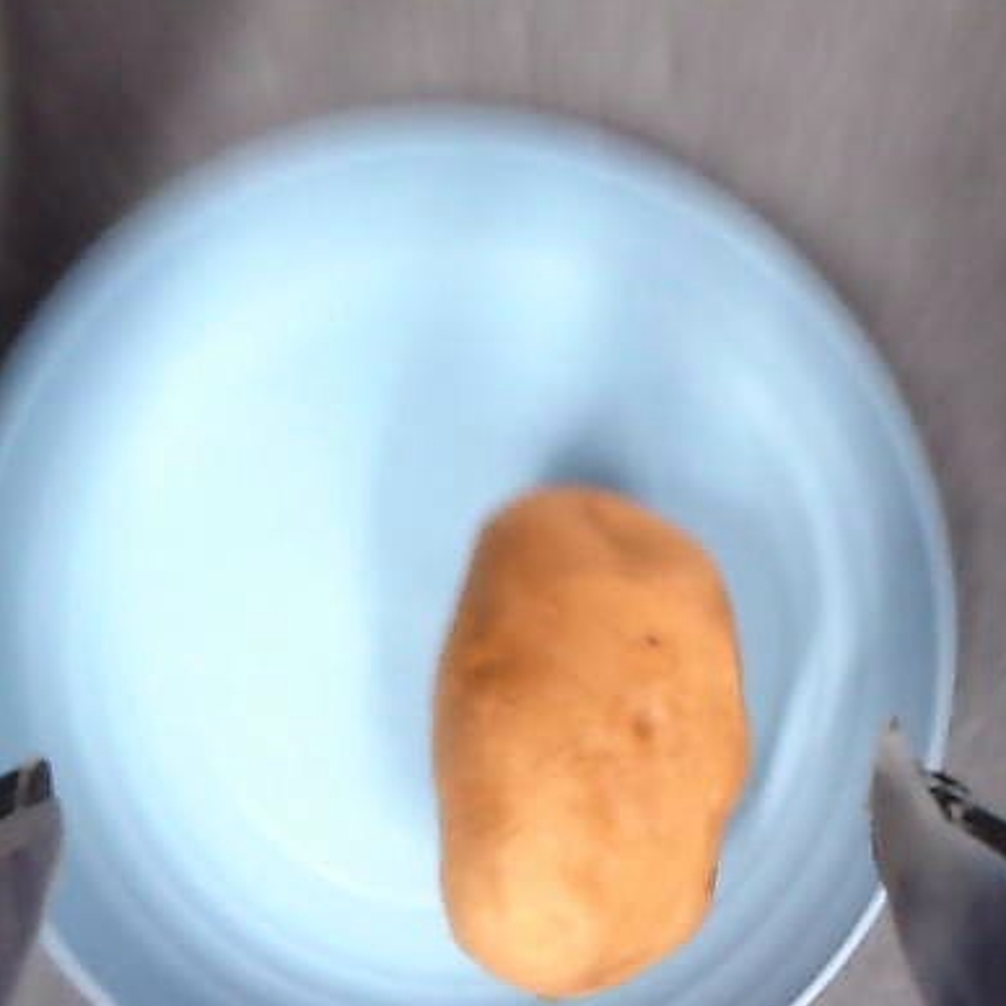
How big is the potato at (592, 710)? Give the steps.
True span ≈ 9.1 cm
Edge pixels: (592, 488), (592, 991)
Apparent span = 991 - 488 = 503 px
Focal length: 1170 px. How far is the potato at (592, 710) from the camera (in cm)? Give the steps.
Distance from the camera = focal length · true span / apparent span = 1170 · 9.1 / 503 = 21.2 cm
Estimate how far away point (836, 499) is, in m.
0.242
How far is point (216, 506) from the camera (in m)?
0.258
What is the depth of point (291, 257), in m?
0.248
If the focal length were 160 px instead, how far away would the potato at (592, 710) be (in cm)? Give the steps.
Distance from the camera = focal length · true span / apparent span = 160 · 9.1 / 503 = 2.9 cm
